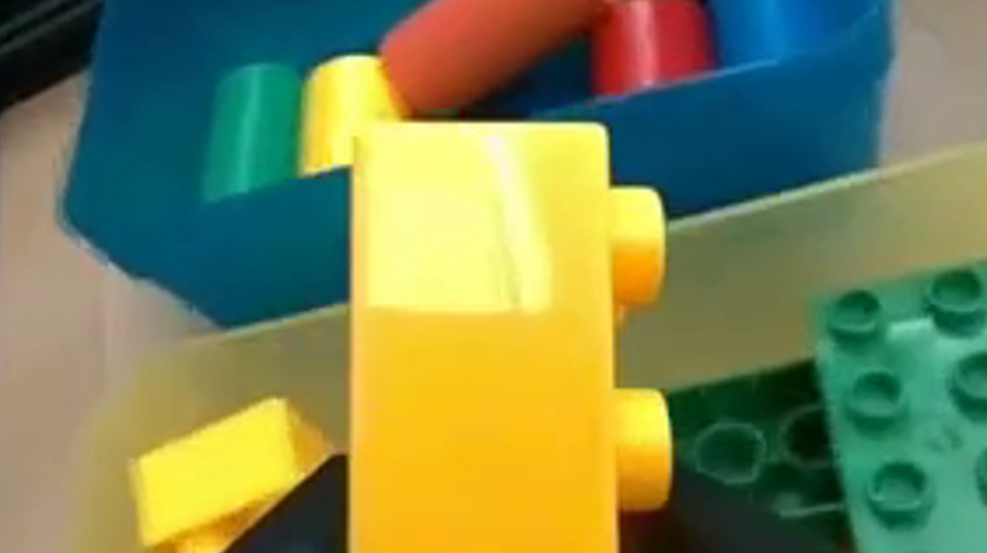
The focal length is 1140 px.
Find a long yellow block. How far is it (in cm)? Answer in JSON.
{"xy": [474, 355], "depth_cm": 8.3}
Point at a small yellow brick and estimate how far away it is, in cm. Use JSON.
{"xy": [215, 467], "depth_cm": 20.9}
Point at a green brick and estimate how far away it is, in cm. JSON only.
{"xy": [953, 446], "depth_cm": 17.7}
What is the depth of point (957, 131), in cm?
25.8
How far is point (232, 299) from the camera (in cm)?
26.7
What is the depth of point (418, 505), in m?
0.081
